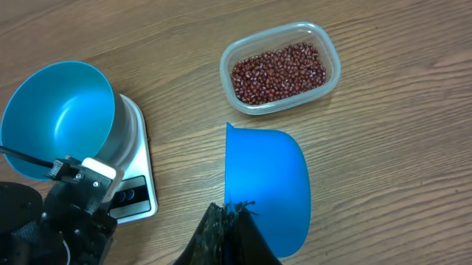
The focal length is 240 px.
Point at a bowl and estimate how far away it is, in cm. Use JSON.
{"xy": [271, 40], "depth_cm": 35.6}
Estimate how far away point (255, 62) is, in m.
0.367
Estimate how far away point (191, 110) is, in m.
0.409
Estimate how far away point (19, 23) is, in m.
0.509
